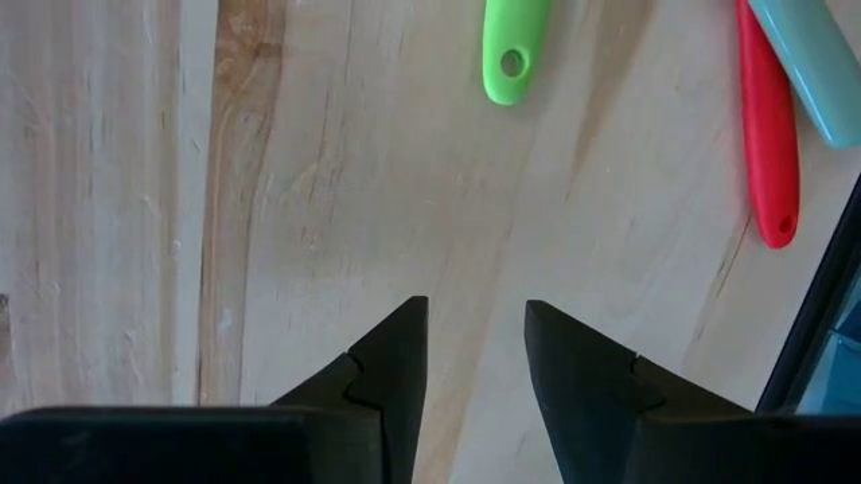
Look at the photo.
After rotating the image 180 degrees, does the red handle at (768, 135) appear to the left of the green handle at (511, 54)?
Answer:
yes
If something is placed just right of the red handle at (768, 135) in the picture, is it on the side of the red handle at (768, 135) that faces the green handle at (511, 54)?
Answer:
no
